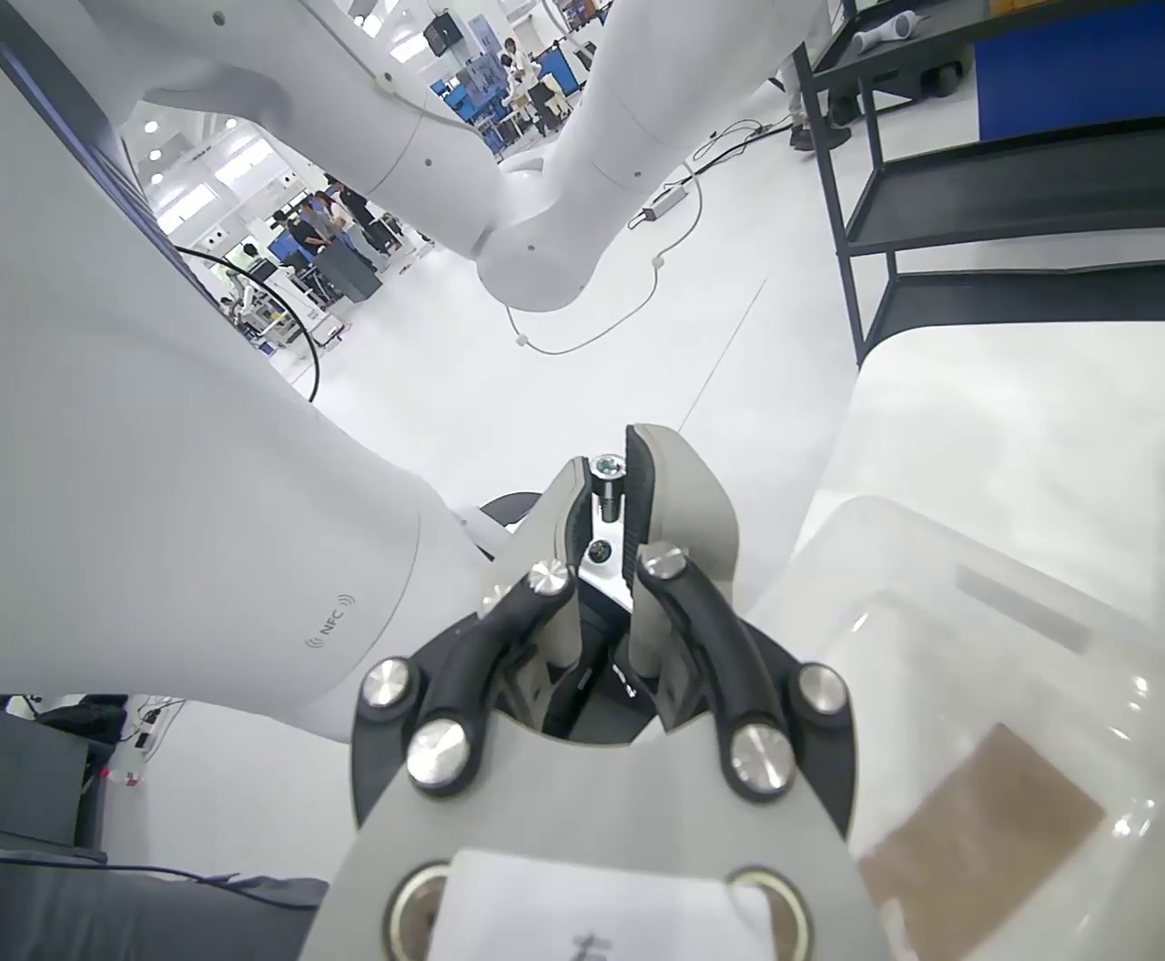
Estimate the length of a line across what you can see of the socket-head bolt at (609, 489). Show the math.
Physical span ≈ 1.8 cm
Opposite edges: (606, 453), (612, 522)
Apparent span = √((612 - 606)² + (522 - 453)²) = 69 px
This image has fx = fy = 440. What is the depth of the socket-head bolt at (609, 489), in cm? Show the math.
Depth = focal length · physical span / apparent span = 440 · 1.8 / 69 = 11.5 cm
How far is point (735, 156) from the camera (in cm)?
257.6
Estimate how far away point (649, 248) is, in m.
2.409
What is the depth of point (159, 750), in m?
1.829
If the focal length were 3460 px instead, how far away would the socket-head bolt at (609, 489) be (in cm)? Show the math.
Depth = focal length · physical span / apparent span = 3460 · 1.8 / 69 = 90.3 cm
